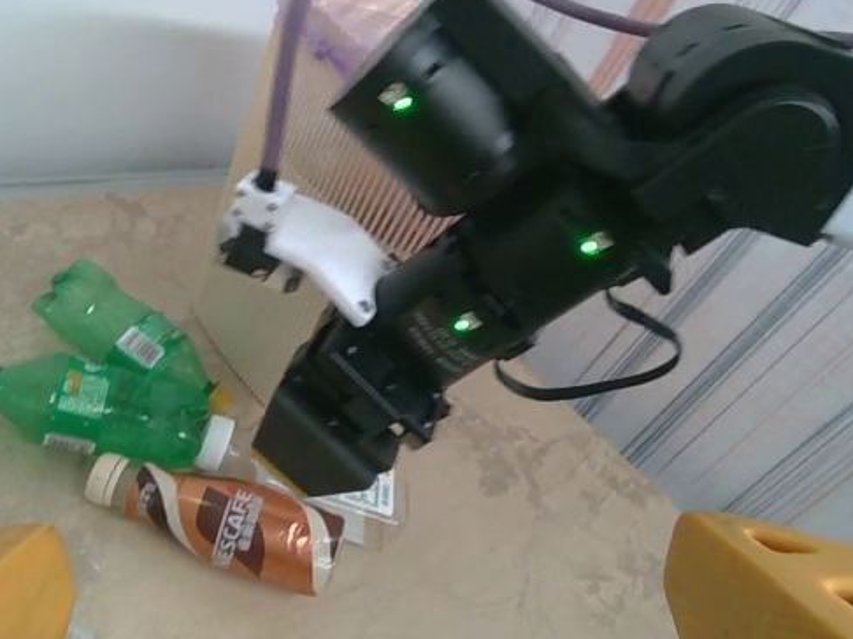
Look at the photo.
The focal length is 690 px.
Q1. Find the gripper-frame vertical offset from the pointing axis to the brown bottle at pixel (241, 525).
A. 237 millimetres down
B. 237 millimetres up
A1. A

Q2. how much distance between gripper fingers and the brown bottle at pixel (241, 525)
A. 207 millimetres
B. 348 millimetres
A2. B

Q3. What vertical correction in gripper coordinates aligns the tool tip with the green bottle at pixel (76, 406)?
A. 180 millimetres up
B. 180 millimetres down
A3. B

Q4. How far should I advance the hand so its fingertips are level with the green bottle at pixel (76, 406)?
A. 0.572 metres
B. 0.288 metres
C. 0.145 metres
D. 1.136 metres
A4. B

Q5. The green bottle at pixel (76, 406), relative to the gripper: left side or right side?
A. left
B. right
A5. A

